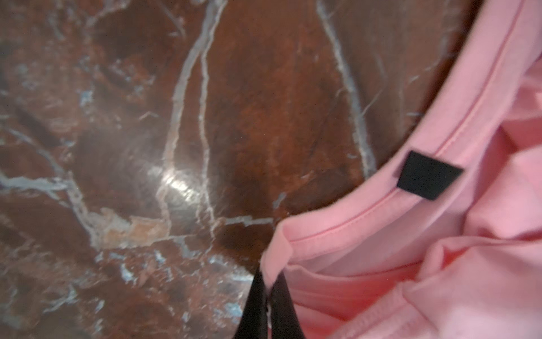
is the camera less than 100 millimetres away from the spot at <397, 86>
True or false? Answer: true
Give me the depth of the spot at <297, 110>. I need it in mm. Answer: 76
Find the distance between the spot at <119, 78> and the spot at <297, 110>. I need it in mm. Answer: 66
How far is the spot at <138, 193> from me, looking through this camera? I need it in mm. Answer: 80
What distance is the spot at <48, 108> from the camera at? I need it in mm. Answer: 69
What is the distance between the camera and the spot at <401, 157>? I need it in mm. Answer: 83
